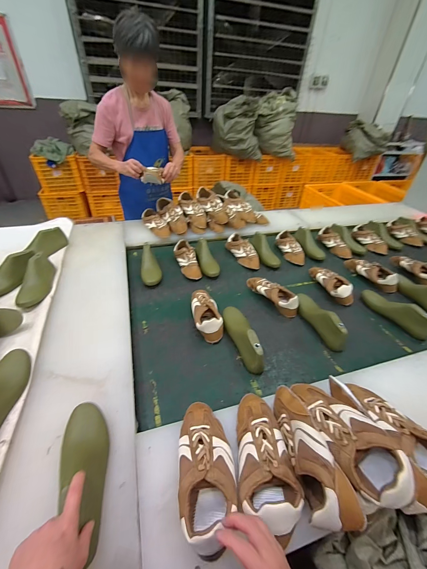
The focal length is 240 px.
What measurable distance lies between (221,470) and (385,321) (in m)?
0.775

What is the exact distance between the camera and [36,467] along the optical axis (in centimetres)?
45.5

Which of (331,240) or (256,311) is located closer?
(256,311)

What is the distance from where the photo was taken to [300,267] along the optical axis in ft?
3.659

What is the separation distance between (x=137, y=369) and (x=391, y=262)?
1.259 meters

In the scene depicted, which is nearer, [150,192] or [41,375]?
[41,375]

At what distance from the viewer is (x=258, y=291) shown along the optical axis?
92.0cm

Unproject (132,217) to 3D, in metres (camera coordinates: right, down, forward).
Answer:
(-0.509, -0.417, 1.521)

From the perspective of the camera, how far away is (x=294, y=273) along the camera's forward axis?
3.521 ft

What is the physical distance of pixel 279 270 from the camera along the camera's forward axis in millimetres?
1087

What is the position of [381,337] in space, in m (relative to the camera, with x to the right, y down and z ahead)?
(0.564, 0.178, 0.818)

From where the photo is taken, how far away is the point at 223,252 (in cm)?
117.2

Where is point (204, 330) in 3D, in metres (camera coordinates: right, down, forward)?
(-0.027, 0.141, 0.744)

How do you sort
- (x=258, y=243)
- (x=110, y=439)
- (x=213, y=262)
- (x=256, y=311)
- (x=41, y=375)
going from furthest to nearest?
(x=258, y=243), (x=213, y=262), (x=256, y=311), (x=41, y=375), (x=110, y=439)

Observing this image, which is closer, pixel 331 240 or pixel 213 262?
pixel 213 262

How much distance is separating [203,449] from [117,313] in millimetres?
486

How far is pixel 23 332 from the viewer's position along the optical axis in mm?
689

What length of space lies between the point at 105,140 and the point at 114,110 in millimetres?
147

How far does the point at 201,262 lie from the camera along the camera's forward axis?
41.86 inches

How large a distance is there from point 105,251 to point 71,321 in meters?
0.424

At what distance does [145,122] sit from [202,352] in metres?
1.250

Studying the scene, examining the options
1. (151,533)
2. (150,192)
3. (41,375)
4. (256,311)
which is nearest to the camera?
(151,533)

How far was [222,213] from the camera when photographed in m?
1.254
